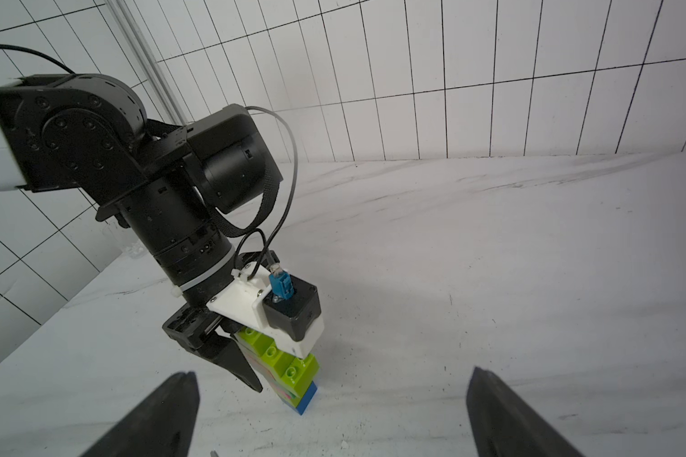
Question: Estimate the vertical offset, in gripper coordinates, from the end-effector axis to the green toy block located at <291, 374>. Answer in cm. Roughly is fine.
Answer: It's 17cm down in the gripper's frame.

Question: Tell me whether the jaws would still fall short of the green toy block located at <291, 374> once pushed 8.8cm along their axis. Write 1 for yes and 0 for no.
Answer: 1

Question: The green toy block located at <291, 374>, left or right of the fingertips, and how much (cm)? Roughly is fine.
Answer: From here, 4cm to the left.

